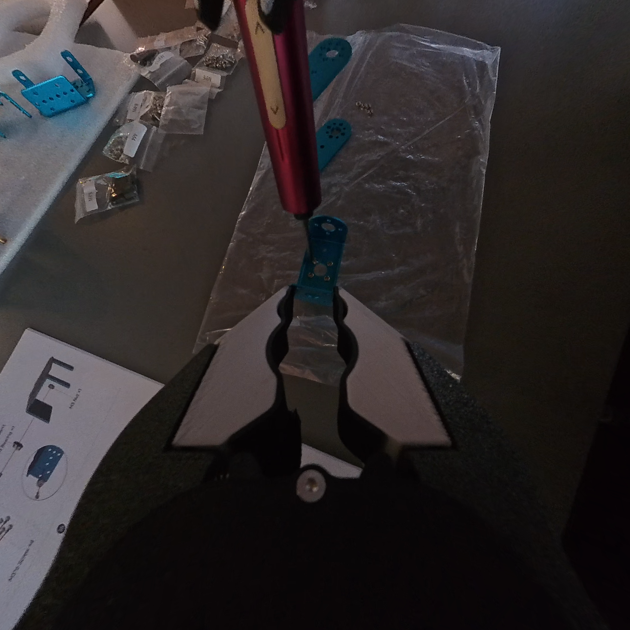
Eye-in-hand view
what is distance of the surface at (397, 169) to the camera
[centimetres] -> Looks like 20.5 cm.
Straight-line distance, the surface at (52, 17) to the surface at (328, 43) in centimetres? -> Looks like 33.4 cm.
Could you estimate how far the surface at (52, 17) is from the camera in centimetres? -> 27.7 cm or so.
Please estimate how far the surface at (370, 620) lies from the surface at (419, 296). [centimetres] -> approx 16.4 cm
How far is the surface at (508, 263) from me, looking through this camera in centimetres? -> Around 17.6 cm.
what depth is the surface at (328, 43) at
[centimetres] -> Depth: 16.8 cm.
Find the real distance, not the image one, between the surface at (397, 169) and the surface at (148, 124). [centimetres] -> approx 22.2 cm
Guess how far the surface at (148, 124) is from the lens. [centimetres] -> 23.6 cm, roughly.
